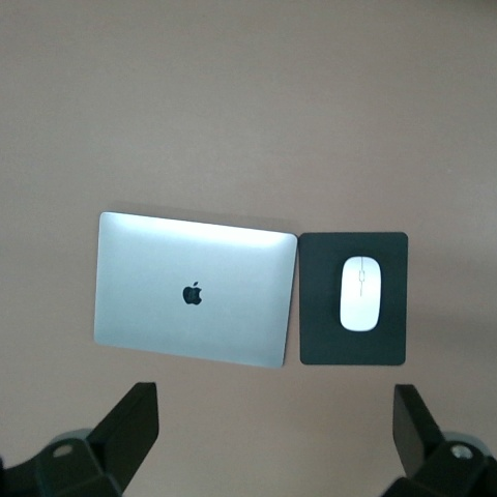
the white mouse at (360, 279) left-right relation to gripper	right
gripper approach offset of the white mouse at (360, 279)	0.429 m
